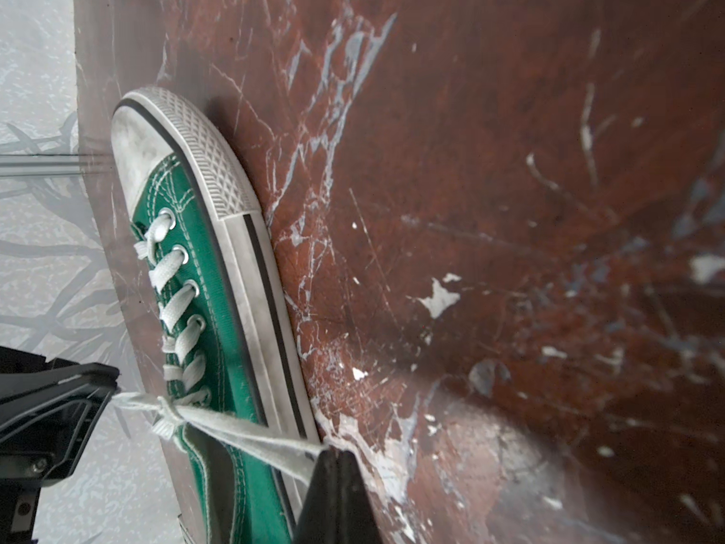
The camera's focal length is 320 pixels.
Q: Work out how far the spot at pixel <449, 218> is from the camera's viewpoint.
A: 8.9cm.
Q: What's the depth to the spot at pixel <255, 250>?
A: 14.5cm.
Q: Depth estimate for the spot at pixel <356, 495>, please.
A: 7.2cm.
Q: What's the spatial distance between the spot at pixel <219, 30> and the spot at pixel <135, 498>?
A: 79.2cm.
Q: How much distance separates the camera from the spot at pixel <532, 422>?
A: 8.5cm.
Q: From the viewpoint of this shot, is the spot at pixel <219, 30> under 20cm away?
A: Yes.
